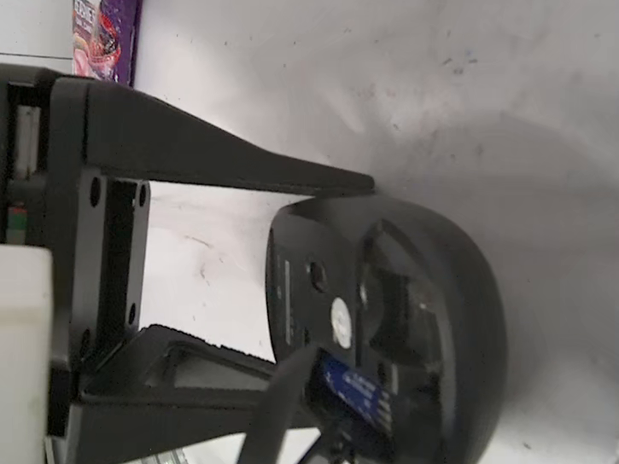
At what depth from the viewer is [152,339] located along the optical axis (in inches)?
7.31

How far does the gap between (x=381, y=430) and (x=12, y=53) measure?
2.164ft

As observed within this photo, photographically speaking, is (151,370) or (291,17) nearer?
(151,370)

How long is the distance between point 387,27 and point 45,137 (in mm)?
100

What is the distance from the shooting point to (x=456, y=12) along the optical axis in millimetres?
147

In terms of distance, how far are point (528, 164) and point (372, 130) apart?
0.180 ft

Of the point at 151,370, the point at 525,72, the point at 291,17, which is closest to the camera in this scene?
the point at 525,72

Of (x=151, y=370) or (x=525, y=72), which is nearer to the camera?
(x=525, y=72)

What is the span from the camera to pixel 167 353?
7.11 inches

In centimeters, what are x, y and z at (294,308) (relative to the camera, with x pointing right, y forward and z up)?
(-0.6, 16.4, -2.0)

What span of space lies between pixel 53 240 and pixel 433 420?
0.095 meters

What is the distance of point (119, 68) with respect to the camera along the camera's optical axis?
39.0 cm

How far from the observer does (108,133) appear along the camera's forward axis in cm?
13.7

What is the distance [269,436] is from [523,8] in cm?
10.0

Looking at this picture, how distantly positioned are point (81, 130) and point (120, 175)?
0.014 meters

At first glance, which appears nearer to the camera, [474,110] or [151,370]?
[474,110]

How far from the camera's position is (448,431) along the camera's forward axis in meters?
0.117

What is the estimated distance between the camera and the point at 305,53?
0.678 feet

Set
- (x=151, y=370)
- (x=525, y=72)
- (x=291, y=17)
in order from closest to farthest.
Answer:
(x=525, y=72), (x=151, y=370), (x=291, y=17)

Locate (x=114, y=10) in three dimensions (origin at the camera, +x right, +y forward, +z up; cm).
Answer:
(-13.4, 37.4, 14.1)

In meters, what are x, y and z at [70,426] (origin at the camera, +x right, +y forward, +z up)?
(-0.064, 0.147, -0.048)

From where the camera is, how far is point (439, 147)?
15.4cm

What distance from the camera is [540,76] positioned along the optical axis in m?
0.128
